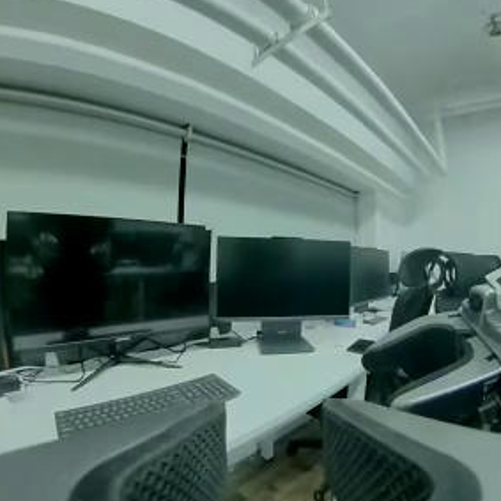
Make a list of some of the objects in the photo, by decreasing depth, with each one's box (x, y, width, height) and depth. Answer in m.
- black computer monitor: [351, 246, 40, 62]; 1.567 m
- black computer monitor: [216, 237, 135, 117]; 1.031 m
- gray computer keyboard: [55, 375, 186, 62]; 0.651 m
- black computer monitor: [2, 212, 209, 142]; 0.609 m

